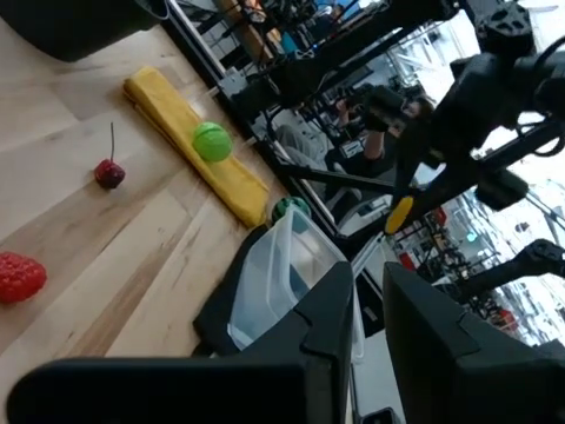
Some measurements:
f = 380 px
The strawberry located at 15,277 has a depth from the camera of twenty centimetres.
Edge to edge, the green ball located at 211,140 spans five centimetres.
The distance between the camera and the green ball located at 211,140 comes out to forty-eight centimetres.
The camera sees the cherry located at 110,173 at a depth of thirty-one centimetres.
